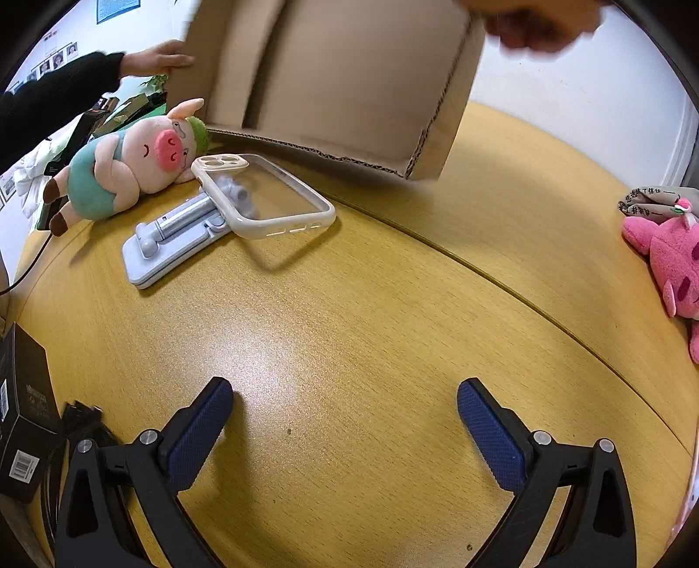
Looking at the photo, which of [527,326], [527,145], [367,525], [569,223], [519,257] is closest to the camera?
[367,525]

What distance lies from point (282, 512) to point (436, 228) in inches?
6.50

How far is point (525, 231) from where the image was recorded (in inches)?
6.34

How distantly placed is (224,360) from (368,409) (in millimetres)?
62

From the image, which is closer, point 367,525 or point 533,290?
point 367,525

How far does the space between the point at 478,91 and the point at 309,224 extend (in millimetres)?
857

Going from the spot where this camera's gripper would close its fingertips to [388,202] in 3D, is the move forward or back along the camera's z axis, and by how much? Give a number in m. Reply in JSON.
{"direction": "forward", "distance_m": 0.040}

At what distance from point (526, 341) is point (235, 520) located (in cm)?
14.9

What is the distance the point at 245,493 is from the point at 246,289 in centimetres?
9.1

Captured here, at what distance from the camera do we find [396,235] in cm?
14.8

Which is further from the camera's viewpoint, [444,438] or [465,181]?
[465,181]

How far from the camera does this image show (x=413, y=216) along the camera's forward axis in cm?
16.1

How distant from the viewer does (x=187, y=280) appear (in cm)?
12.7

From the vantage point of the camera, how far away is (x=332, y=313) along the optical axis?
0.117 m

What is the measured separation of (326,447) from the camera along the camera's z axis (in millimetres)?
86

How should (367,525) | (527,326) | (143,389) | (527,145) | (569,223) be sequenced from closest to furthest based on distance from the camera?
(367,525)
(143,389)
(527,326)
(569,223)
(527,145)

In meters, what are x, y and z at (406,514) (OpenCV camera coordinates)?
(0.021, 0.075, 0.071)

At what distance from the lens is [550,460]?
4.8 centimetres

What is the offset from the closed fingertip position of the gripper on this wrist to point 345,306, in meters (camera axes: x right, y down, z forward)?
(-0.001, -0.034, -0.010)

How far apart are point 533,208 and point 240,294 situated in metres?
0.237

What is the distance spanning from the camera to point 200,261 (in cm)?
13.5

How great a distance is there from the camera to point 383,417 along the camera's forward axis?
0.093 metres

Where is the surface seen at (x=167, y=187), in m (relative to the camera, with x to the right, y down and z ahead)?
(-0.168, -0.108, 0.196)

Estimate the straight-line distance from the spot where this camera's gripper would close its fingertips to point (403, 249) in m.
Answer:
0.073

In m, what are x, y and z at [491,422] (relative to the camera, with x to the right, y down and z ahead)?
(0.047, 0.039, 0.072)

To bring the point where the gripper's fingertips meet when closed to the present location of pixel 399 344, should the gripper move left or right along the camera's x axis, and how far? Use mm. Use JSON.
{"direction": "right", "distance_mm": 21}

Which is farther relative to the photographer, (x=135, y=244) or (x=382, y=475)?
(x=135, y=244)
